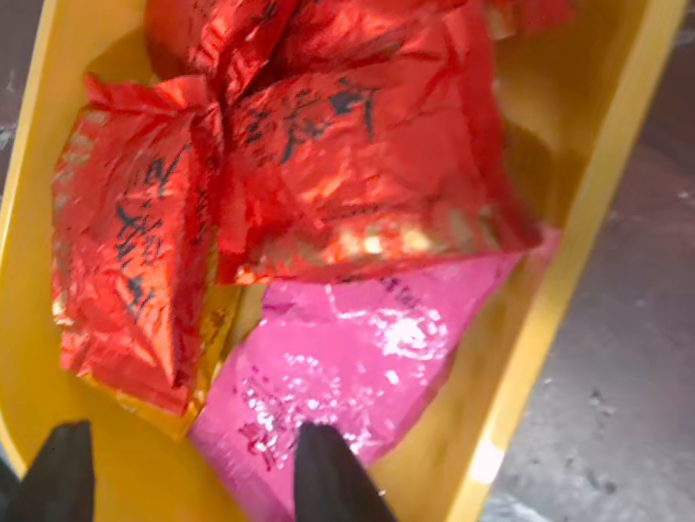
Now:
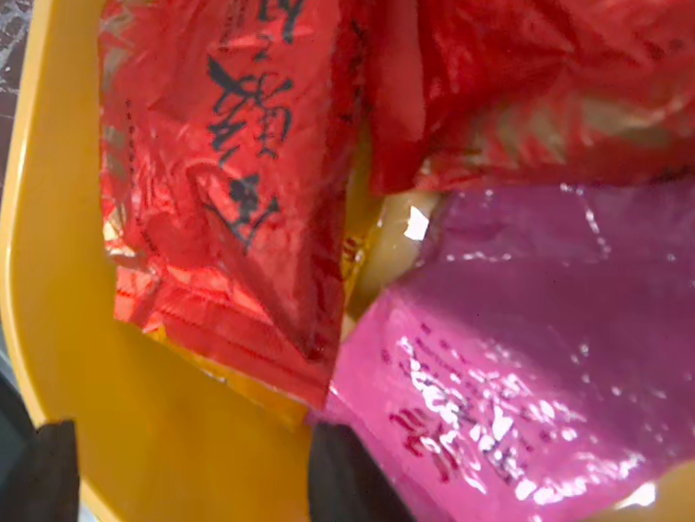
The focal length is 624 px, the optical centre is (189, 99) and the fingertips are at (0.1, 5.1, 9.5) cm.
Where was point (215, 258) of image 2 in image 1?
[123, 326]
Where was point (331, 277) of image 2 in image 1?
[191, 337]
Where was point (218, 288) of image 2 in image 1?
[125, 345]
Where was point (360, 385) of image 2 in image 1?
[221, 410]
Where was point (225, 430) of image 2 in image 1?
[136, 446]
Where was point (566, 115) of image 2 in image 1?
[292, 249]
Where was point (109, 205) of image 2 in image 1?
[57, 291]
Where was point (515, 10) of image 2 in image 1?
[274, 190]
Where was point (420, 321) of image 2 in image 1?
[252, 365]
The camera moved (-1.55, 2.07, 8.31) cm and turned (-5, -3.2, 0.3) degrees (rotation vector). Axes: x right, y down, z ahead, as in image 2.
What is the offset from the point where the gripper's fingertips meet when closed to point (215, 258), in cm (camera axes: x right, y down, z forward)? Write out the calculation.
Same point in image 1: (123, 326)
Lens distortion: small
With the camera's turn undone = (123, 326) rotated by (5, 3.2, -0.3) degrees = (160, 266)
Disparity in x = 160 - 215 = -55 px
Pixels from centre = 160 - 189 = -29 px
Depth = (focal length · move right - pixels from centre · move ahead) / disparity = (624 · (-1.55) - (-29) · 8.31) / (-55) = (-967.2 - (-240.99)) / (-55) = -726.21 / (-55) = 13.2 cm
Right of the camera ≈ 0.6 cm
Down from the camera ≈ 3.1 cm
From the fingertips = (right, down, depth) - fingertips = (0.6, 3.1, 13.2) - (0.1, 5.1, 9.5) = (0.5, -2.0, 3.7) cm
Between the fingers? no
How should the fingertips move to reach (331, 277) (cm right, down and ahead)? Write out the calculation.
Same point in image 1: (191, 337)
Lens distortion: small
With the camera's turn undone = (191, 337) rotated by (5, 3.2, -0.3) degrees = (226, 277)
Disparity in x = 226 - 331 = -105 px
Pixels from centre = 226 - 189 = 37 px
Depth = (focal length · move right - pixels from centre · move ahead) / disparity = (624 · (-1.55) - 37 · 8.31) / (-105) = (-967.2 - 307.47) / (-105) = -1274.67 / (-105) = 12.1 cm
Right of the camera ≈ 2.8 cm
Down from the camera ≈ 3.2 cm
From the fingertips = (right, down, depth) - fingertips = (2.8, 3.2, 12.1) - (0.1, 5.1, 9.5) = (2.7, -1.9, 2.6) cm
Between the fingers? no
